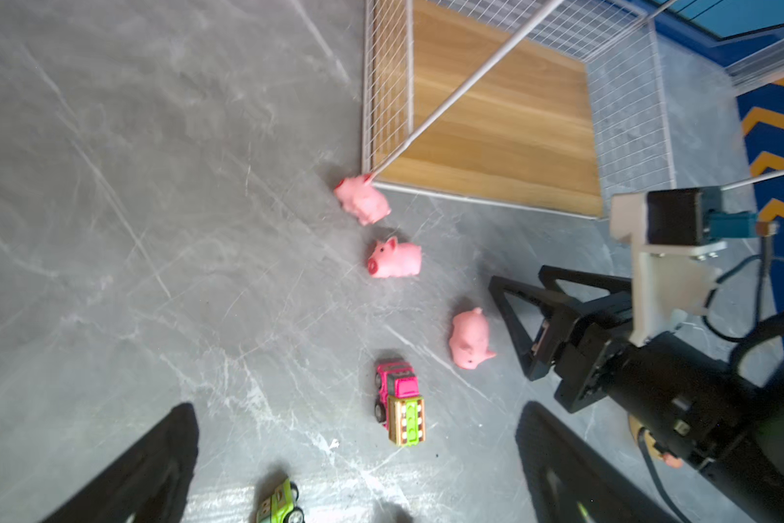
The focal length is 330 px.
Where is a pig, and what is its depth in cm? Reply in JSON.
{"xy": [471, 351], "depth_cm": 27.9}
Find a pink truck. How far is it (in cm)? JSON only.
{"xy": [399, 405], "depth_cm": 24.1}
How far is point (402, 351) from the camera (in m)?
0.28
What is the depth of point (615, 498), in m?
0.06
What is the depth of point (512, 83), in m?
0.36
